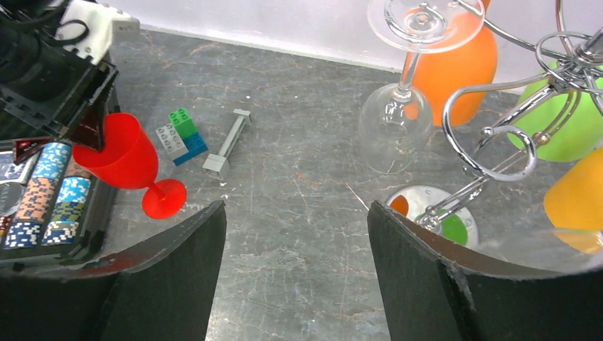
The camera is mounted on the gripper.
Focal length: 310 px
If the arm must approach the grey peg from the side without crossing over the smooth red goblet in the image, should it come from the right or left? right
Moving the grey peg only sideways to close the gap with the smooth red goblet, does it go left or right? left
